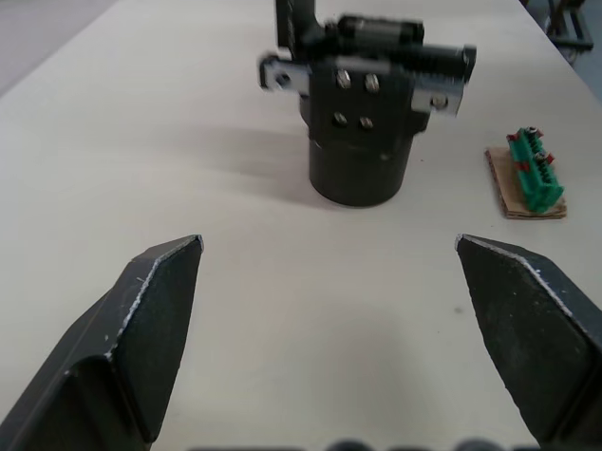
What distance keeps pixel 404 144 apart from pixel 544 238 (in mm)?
72

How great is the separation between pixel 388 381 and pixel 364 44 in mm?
128

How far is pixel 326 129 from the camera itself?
14.2cm

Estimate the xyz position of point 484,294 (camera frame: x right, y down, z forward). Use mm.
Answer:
(43, 16, 88)

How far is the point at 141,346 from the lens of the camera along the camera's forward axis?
6.5cm

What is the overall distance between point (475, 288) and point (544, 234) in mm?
91

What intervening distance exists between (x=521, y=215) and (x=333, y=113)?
0.325 ft

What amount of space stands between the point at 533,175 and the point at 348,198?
85mm

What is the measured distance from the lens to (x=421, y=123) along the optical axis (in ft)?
0.49

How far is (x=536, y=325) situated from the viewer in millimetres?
69

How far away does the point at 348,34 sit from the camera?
0.508ft

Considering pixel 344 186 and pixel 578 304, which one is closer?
pixel 578 304

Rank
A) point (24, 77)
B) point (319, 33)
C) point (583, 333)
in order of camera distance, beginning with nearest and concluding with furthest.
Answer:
point (583, 333), point (319, 33), point (24, 77)

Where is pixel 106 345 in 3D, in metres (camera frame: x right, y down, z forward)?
(-0.030, 0.019, 0.058)

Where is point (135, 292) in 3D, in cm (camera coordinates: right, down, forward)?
(-2.9, 1.2, 6.6)

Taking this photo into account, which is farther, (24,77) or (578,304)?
(24,77)

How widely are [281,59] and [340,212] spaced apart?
7.0 centimetres

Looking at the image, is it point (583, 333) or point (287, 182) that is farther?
point (287, 182)

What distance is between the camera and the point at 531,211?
16.7 centimetres

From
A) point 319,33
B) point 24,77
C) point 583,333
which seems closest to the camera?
point 583,333

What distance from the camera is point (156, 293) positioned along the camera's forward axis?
71mm

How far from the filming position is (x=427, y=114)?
5.81 inches

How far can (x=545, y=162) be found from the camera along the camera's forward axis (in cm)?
17.1
